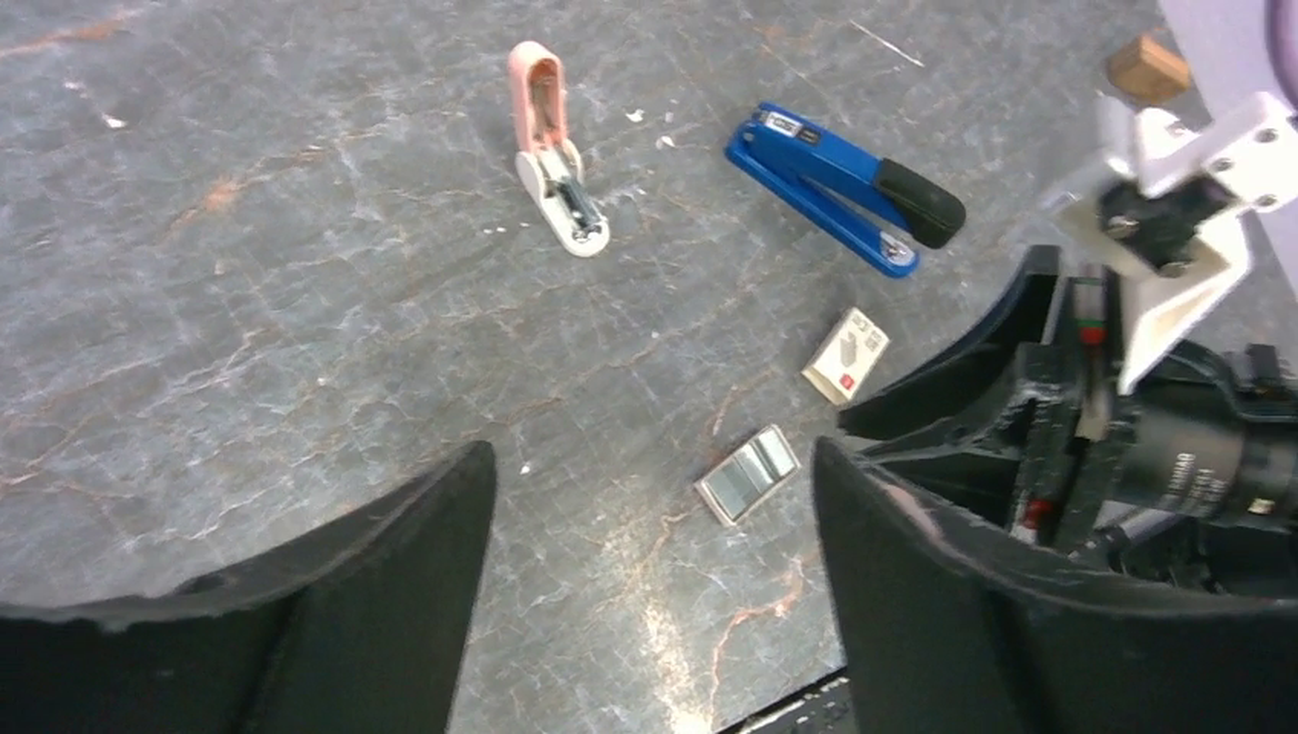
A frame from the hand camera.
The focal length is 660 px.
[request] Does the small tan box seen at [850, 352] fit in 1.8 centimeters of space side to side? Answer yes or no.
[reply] no
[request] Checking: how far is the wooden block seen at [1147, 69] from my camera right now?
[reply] 57.3 centimeters
